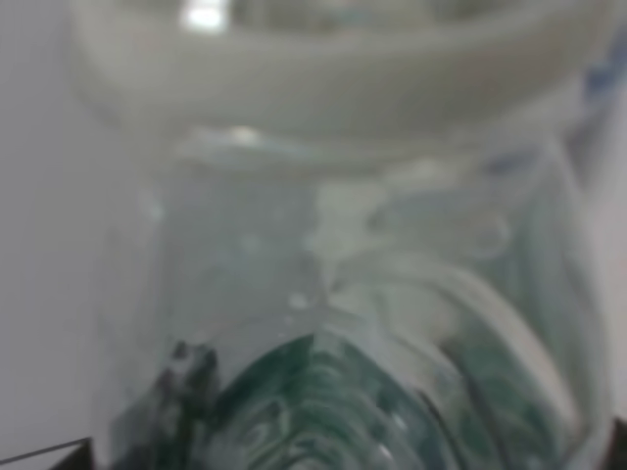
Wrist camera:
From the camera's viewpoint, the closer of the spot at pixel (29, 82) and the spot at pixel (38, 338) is the spot at pixel (29, 82).
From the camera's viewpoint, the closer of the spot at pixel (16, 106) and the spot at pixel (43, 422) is the spot at pixel (16, 106).
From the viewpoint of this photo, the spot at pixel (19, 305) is 213 millimeters away.
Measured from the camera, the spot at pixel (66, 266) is 210 millimeters away.
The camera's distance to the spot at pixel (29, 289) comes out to 211 millimeters.
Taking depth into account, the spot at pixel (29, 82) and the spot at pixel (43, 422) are 130 millimeters apart.
